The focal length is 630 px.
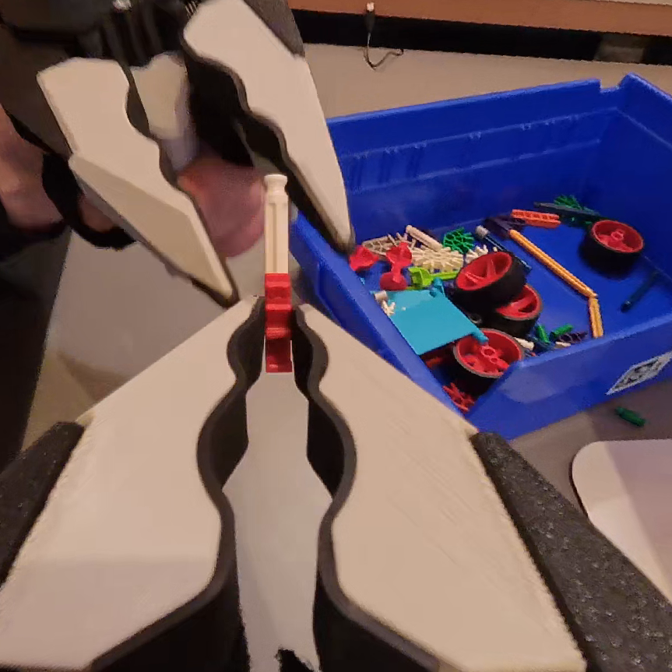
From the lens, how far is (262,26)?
0.200m

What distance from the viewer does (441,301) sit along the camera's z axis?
415 millimetres

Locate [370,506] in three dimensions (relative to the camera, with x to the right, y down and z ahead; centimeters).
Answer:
(0.4, 2.2, 8.1)

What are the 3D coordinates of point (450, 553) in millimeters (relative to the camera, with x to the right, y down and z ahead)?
(13, 26, 75)

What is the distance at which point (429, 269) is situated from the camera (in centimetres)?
45.7

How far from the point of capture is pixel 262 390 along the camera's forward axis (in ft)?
1.228

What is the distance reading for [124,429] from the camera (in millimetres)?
91

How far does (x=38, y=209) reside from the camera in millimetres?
319

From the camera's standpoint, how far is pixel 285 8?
0.204 meters

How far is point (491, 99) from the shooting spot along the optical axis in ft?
1.484

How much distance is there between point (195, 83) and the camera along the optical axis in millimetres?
206
